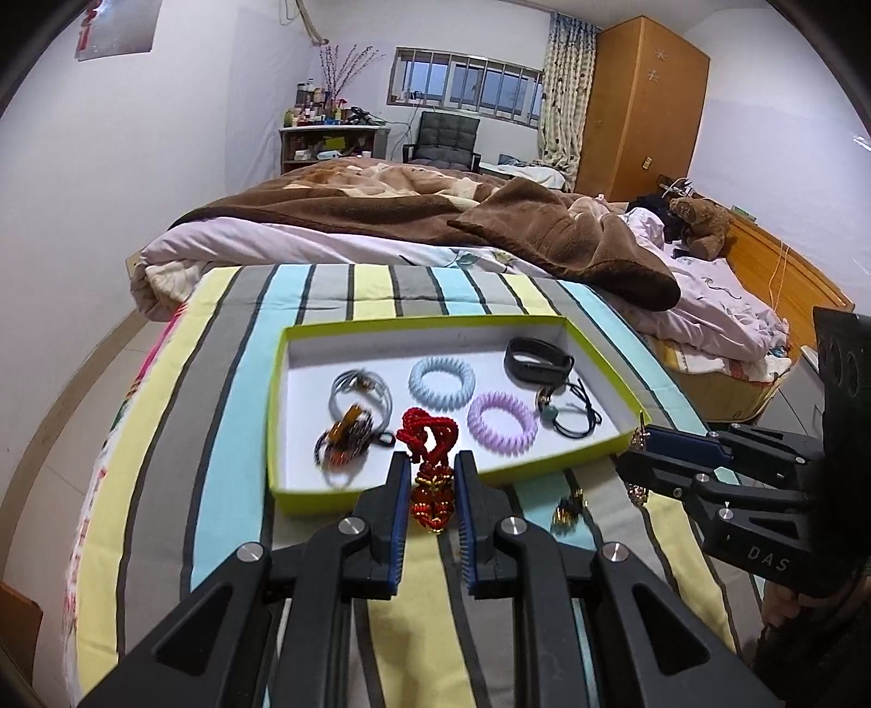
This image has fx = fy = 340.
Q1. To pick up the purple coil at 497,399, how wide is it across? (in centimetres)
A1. I'd put it at 5.3 centimetres.

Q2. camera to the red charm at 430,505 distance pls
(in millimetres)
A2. Roughly 118 millimetres.

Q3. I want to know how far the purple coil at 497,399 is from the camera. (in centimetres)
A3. I'd say 25.9 centimetres.

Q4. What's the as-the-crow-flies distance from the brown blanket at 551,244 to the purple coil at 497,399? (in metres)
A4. Looks like 0.531 metres.

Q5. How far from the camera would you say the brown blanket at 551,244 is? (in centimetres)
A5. Maybe 64.7 centimetres.

